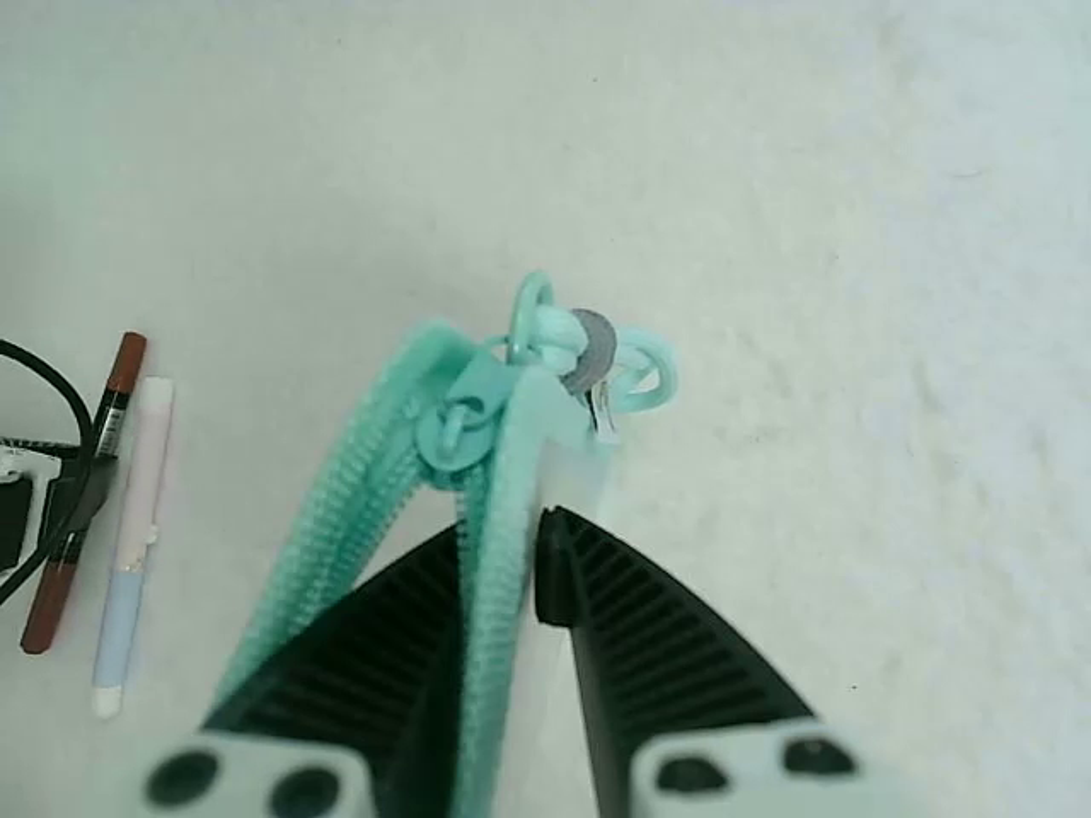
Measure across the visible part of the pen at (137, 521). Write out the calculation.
True size ≈ 13.9 cm
Opposite edges: (106, 718), (161, 379)
Size in the image = √((161 - 106)² + (718 - 379)²) = 343 px
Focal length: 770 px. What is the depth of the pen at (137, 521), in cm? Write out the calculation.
Depth = focal length · true size / size in the image = 770 · 13.9 / 343 = 31.2 cm
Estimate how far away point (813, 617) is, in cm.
26.7
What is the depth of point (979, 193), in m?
0.264
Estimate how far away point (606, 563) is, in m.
0.123
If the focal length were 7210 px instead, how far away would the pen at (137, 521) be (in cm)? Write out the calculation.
Depth = focal length · true size / size in the image = 7210 · 13.9 / 343 = 292.2 cm
